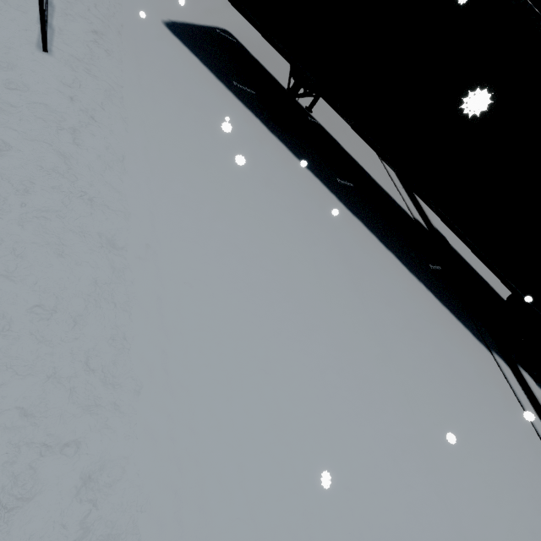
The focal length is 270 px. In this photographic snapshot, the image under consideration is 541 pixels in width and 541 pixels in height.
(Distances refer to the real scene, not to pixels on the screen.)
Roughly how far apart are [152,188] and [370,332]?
4370 mm

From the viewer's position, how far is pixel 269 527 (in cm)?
270

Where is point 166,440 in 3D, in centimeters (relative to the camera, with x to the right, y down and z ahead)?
(-100, 164, 261)

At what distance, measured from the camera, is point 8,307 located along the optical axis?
7.80 feet

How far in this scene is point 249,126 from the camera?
625cm

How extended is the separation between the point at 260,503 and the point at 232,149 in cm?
558

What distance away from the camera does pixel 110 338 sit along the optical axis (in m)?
2.71

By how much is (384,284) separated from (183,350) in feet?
15.1

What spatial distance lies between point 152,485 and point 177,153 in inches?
176

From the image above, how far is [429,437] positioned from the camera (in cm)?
445

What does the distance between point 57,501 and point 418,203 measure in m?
10.5

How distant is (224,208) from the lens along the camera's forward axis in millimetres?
4523

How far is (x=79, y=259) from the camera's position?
2.88 meters

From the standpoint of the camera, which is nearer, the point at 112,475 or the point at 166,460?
the point at 112,475

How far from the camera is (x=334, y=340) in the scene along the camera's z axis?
438 centimetres

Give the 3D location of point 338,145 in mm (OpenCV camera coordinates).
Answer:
(2132, -3907, 8477)

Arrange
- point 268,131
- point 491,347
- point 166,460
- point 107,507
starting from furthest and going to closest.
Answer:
point 491,347 → point 268,131 → point 166,460 → point 107,507

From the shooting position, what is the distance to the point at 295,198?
5789mm

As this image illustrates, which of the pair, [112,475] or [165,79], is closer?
[112,475]

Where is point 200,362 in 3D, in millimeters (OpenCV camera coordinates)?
(-804, 1058, 3119)

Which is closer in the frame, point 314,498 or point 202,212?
point 314,498

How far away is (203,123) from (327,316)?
4.41m

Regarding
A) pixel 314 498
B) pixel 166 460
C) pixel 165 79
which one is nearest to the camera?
pixel 166 460
